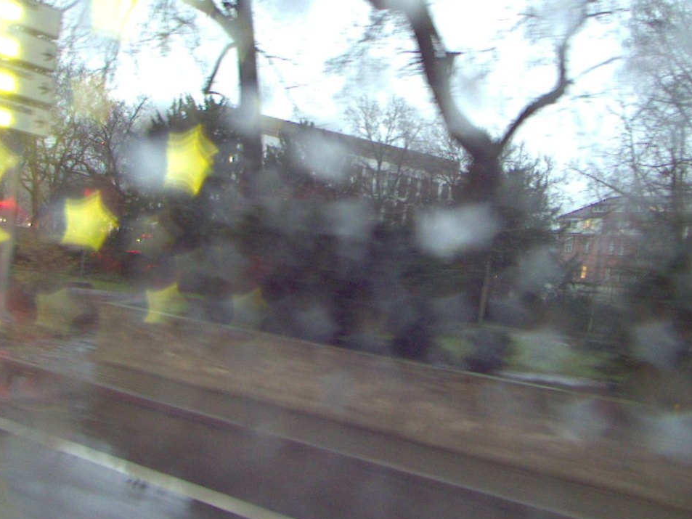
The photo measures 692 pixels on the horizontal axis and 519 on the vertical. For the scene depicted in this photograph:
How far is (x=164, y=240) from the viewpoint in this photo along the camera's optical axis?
3239 centimetres

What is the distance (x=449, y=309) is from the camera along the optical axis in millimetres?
9483

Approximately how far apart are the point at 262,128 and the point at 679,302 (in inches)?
585

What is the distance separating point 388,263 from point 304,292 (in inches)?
50.6

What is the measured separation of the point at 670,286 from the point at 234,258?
5636 millimetres

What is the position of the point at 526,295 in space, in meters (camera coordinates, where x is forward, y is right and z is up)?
(47.72, 11.96, -2.37)

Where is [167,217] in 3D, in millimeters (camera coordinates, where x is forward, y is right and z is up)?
(33636, -8380, 1874)

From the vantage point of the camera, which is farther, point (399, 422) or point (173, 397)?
point (173, 397)

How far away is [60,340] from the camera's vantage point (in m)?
11.3

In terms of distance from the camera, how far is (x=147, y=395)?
8795mm

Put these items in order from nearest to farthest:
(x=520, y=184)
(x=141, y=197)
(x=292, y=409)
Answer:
(x=292, y=409)
(x=141, y=197)
(x=520, y=184)

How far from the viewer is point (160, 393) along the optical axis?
862 cm

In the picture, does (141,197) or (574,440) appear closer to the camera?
(574,440)

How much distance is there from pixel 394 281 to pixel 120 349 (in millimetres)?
3761

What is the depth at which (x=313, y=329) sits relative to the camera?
9160mm

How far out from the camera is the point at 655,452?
604 cm

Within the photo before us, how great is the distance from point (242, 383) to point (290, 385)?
673 millimetres

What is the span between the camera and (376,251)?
32.1 ft

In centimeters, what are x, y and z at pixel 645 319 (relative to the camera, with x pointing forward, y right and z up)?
(777, 324, -63)

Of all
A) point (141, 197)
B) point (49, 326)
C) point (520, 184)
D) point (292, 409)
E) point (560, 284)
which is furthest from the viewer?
point (560, 284)

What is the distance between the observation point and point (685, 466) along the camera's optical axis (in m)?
5.91

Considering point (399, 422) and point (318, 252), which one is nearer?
point (399, 422)

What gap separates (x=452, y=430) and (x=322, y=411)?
1.50 meters
